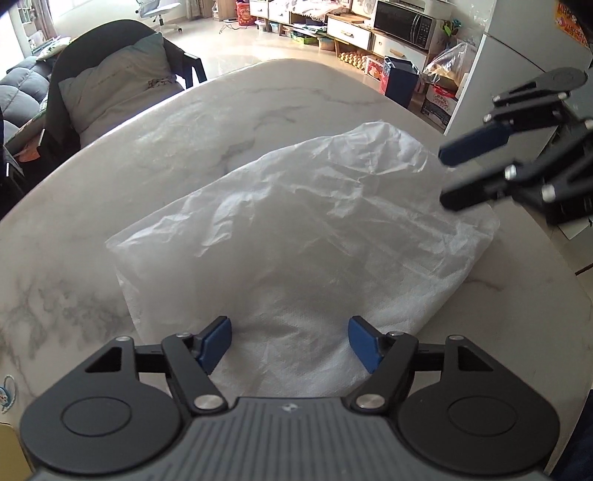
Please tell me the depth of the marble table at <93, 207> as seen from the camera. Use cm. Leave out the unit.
21.5
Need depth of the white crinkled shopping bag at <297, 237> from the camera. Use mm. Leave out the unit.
191
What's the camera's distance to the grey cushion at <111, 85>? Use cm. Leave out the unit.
63.3
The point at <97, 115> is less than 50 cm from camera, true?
nope
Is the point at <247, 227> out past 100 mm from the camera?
yep
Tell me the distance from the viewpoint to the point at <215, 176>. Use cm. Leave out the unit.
22.7
